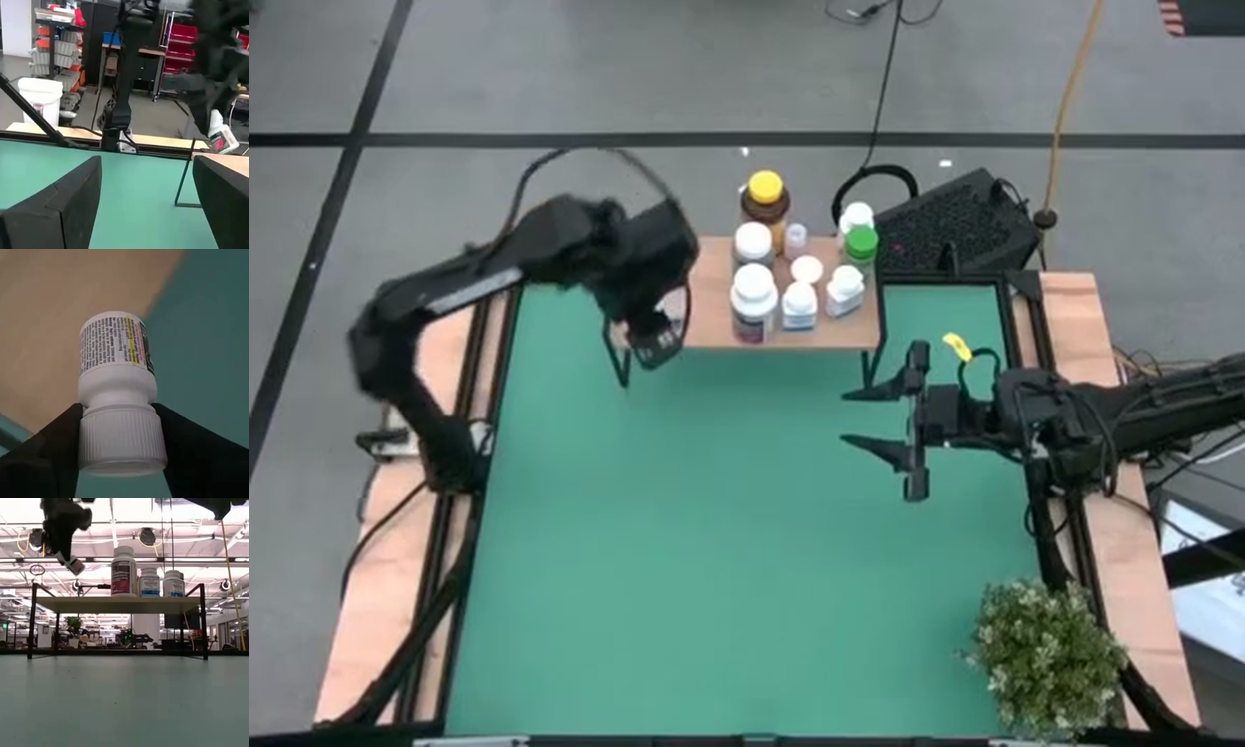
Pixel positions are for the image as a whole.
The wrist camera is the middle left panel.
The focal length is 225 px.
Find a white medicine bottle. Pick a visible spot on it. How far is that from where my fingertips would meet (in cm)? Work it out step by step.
Where the fingertips would meet: pixel (118, 414), depth ≈ 11.0 cm
White medicine bottle: pixel (116, 346), depth ≈ 9.6 cm
Ahead = object depth - fingertip depth = 9.6 - 11.0 = -1.4 cm
Right of the fingertips ≈ -0.2 cm
Down from the fingertips ≈ -3.2 cm
Total distance = √(ahead² + right² + down²) = √((-1.4)² + (-0.2)² + (-3.2)²) = 3.5 cm
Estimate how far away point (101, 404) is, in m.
0.085
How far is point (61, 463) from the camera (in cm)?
6.6
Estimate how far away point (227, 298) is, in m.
0.307
